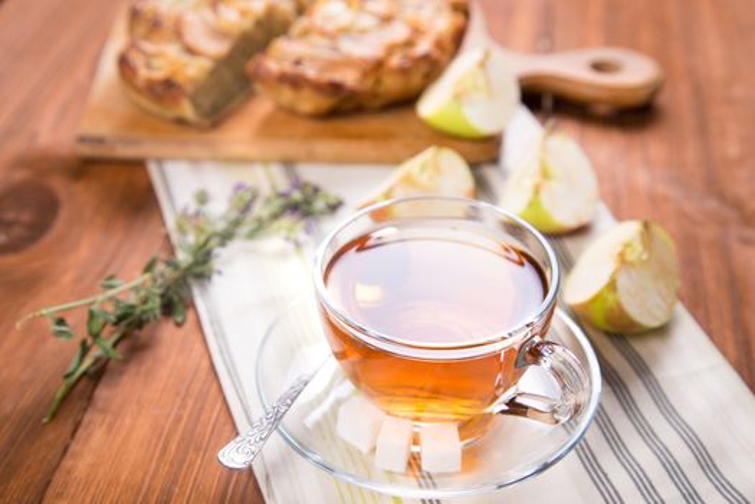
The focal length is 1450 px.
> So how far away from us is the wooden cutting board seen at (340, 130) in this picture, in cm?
Roughly 76.0 cm
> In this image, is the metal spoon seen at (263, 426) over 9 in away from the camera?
Yes
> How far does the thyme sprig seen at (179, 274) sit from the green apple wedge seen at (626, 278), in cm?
Roughly 19.4 cm
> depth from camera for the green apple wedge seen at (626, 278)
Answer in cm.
Roughly 59.2 cm
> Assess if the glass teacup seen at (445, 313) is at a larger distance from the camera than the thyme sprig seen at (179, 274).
No
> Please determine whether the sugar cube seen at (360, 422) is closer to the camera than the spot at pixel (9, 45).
Yes
